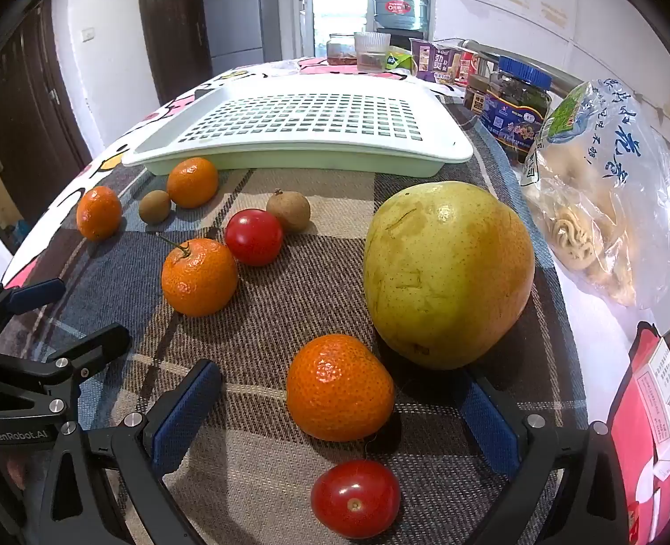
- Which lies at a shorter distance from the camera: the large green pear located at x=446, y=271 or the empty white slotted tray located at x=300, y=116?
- the large green pear
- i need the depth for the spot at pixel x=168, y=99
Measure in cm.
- approx. 143 cm
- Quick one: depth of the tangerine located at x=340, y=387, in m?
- approx. 0.07 m
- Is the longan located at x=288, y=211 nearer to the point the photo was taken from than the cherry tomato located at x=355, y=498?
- nope
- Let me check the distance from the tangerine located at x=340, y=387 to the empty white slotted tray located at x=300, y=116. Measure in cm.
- approx. 28 cm
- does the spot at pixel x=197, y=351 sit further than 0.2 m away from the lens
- nope
